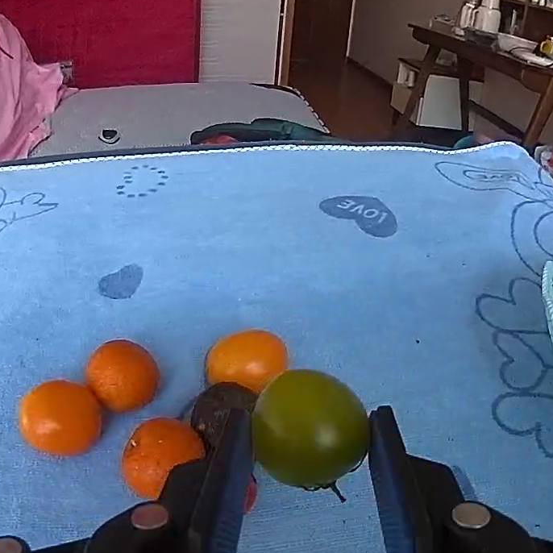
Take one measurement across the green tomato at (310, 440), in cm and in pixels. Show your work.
Real size ≈ 2.9 cm
Edge pixels: (310, 370), (310, 487)
Size in the image = 487 - 370 = 117 px
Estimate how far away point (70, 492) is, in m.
0.200
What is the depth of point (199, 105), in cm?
182.5
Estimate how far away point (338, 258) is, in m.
0.373
